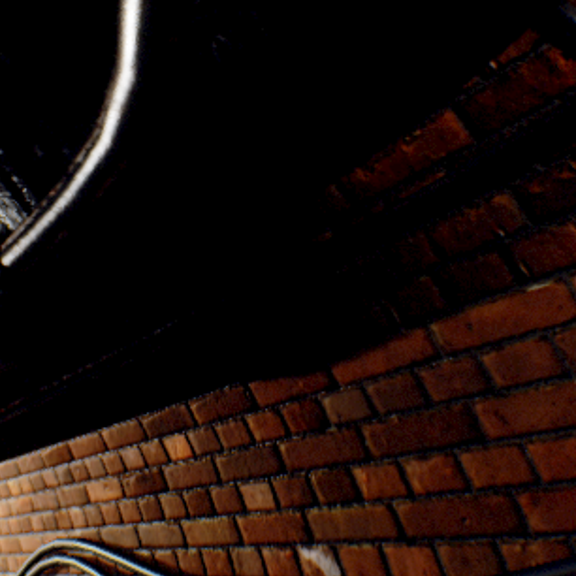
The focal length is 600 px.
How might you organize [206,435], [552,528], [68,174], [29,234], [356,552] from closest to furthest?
[68,174] < [29,234] < [552,528] < [356,552] < [206,435]

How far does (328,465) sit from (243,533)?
485 millimetres

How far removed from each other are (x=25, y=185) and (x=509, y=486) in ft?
3.82

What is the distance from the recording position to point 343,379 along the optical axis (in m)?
1.60

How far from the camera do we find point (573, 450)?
1294mm

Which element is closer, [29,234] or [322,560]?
[29,234]

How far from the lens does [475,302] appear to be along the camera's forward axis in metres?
1.31

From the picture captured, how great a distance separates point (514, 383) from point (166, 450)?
1.30 metres

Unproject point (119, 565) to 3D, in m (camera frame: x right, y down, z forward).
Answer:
(-0.70, 1.08, 2.60)

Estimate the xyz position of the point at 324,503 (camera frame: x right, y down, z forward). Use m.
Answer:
(0.08, 0.55, 1.76)

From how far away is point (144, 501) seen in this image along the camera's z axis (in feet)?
7.83

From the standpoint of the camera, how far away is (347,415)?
5.36ft

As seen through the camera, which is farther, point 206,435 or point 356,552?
point 206,435

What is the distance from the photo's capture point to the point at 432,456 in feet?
4.93

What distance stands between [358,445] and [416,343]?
35 cm

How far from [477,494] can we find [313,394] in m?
0.44

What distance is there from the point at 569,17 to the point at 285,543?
166 centimetres

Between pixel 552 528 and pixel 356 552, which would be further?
pixel 356 552

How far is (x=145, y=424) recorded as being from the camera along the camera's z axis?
2236 millimetres

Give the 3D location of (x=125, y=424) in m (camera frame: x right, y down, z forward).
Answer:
(-0.62, 0.49, 2.32)

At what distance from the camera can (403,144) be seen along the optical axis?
1.22 metres

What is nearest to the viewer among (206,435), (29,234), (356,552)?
(29,234)

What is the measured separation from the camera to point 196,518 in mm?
2178
